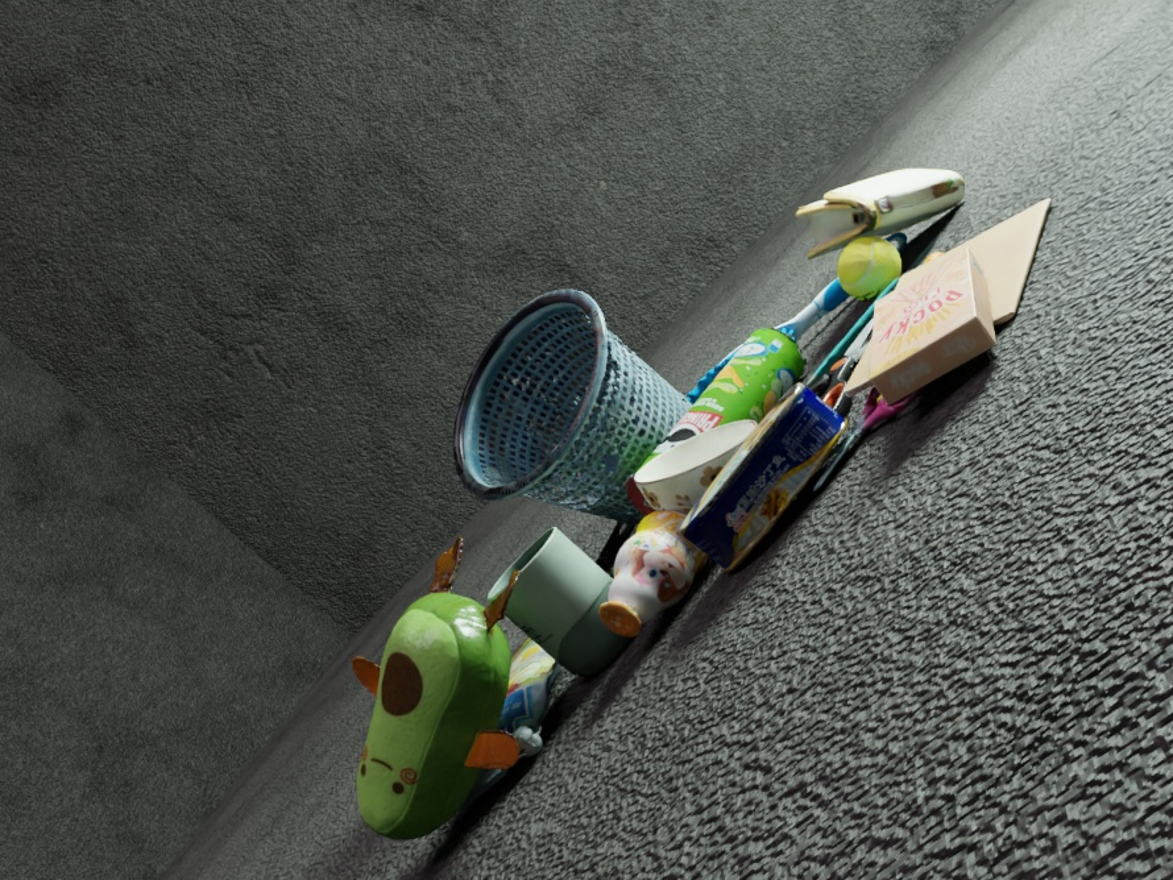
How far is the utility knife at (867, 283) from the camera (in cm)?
117.0
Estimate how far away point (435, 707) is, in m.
0.903
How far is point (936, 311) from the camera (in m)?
0.948
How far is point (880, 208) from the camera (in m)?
1.233
